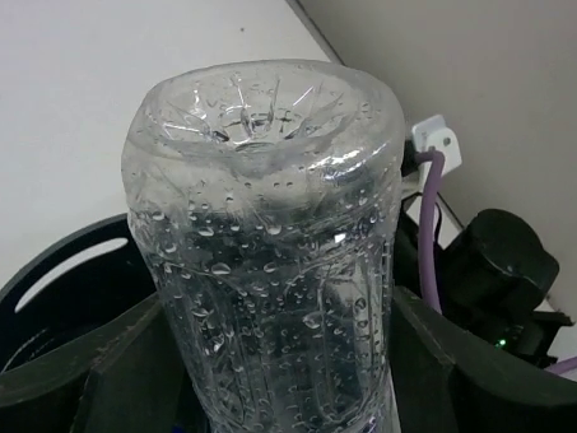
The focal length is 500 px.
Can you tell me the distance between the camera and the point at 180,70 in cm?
59.0

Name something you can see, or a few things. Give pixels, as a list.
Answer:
- held bottle (268, 273)

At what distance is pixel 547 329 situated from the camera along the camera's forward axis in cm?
36.5

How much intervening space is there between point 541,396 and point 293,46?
0.68m

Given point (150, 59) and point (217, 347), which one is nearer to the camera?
point (217, 347)

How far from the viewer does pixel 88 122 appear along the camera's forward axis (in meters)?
0.51

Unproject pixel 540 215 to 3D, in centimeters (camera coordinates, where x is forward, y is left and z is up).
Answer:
(66.7, -34.5, 0.1)

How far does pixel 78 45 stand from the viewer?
1.787 ft

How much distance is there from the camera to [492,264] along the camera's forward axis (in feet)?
1.05

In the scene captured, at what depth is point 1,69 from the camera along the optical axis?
0.50 meters

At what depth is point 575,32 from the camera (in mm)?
544

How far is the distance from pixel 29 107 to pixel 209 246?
47.0cm

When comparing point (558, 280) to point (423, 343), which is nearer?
point (423, 343)

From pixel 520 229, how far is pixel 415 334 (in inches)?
10.83

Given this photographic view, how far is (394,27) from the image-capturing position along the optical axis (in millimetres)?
697

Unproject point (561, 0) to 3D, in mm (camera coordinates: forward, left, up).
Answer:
(540, -299, 237)

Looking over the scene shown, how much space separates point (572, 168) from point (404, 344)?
1.962 ft

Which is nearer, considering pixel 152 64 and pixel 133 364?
pixel 133 364
